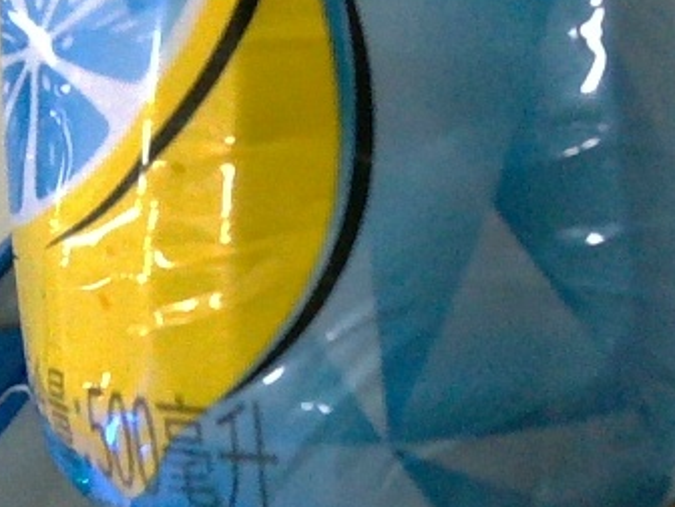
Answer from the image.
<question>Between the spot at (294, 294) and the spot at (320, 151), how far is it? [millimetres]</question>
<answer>12</answer>
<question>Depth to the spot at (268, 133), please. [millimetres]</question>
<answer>68</answer>
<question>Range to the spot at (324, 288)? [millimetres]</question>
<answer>67</answer>
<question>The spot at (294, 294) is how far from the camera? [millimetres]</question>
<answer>68</answer>
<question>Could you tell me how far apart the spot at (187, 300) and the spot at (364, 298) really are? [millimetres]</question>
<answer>15</answer>
